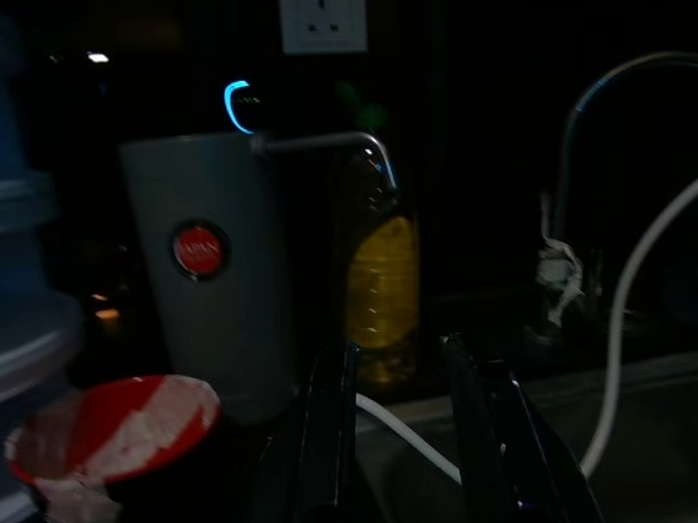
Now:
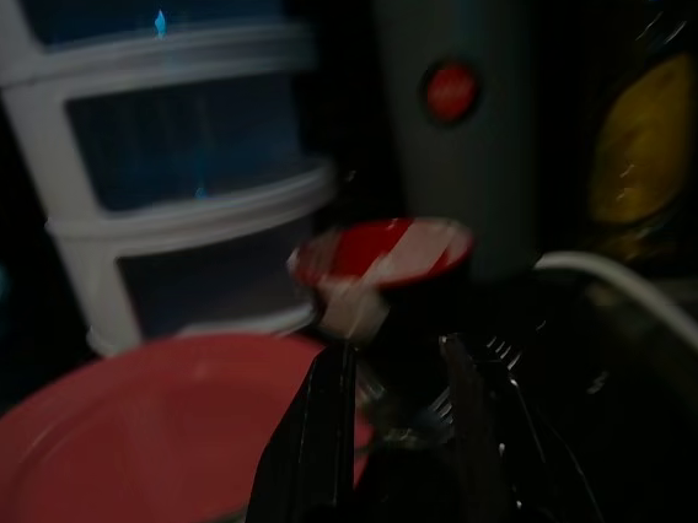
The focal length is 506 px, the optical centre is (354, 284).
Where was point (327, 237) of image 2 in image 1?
[67, 400]
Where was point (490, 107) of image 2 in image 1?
[240, 263]
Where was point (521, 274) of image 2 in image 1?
[290, 407]
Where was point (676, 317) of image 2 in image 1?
[418, 440]
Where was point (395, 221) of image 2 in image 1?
[148, 374]
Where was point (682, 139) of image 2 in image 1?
[414, 279]
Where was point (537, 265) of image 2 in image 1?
hidden
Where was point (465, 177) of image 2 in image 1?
[220, 327]
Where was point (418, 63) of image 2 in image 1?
[165, 221]
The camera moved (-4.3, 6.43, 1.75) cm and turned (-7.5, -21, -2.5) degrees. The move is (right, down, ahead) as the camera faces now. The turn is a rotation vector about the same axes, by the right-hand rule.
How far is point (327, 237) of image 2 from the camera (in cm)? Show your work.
In image 1: (67, 400)
Lens distortion: small
Without the rotation = (67, 400) rotated by (7.5, 21, 2.5) degrees = (278, 315)
Shift in y = 315 − 237 = 78 px
Pixels from centre = 315 − 284 = 31 px
Depth = (focal length × move down − pixels from centre × move ahead) ÷ shift = (506 × 6.43 − 31 × 1.75) ÷ 78 = (3253.58 − 54.25) ÷ 78 = 3199.33 ÷ 78 = 41.0 cm
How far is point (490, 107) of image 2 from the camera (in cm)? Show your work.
In image 1: (240, 263)
Lens distortion: small
Without the rotation = (240, 263) rotated by (7.5, 21, 2.5) degrees = (430, 195)
Shift in y = 195 − 107 = 88 px
Pixels from centre = 195 − 284 = -89 px
Depth = (focal length × move down − pixels from centre × move ahead) ÷ shift = (506 × 6.43 − (-89) × 1.75) ÷ 88 = (3253.58 − (-155.75)) ÷ 88 = 3409.33 ÷ 88 = 38.7 cm
